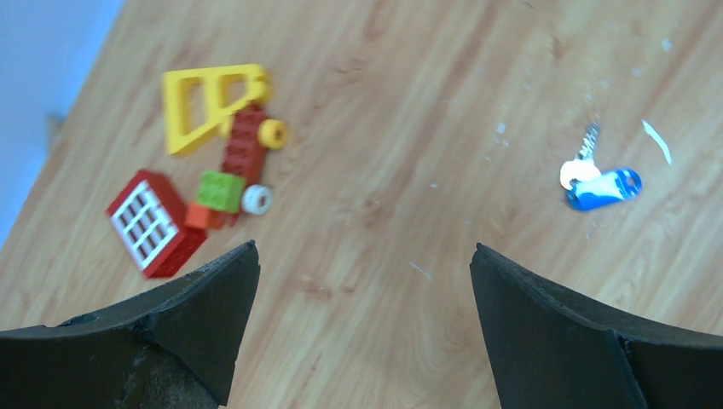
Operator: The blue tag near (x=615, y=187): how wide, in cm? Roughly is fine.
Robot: 2 cm.
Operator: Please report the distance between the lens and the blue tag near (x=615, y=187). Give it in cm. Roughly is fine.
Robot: 26 cm.
